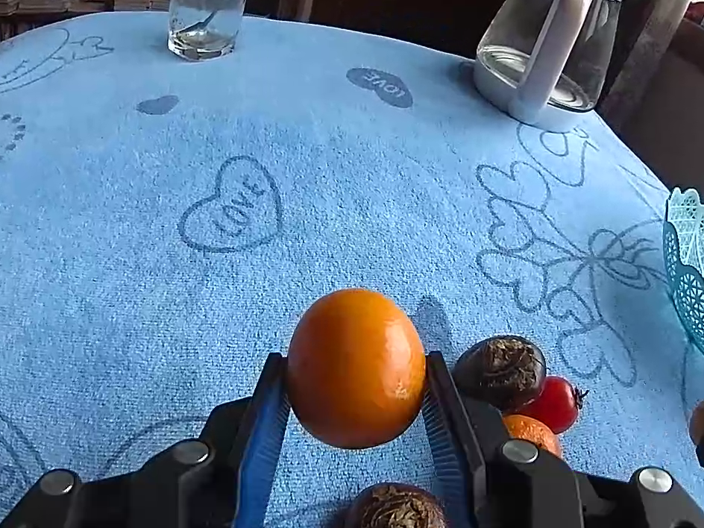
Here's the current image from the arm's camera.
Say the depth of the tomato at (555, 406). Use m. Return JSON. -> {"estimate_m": 0.187}
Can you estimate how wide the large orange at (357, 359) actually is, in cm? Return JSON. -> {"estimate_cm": 3.3}
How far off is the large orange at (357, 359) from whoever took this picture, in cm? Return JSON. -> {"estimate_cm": 10.1}
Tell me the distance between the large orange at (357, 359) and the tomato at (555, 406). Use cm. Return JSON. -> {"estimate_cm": 13.4}
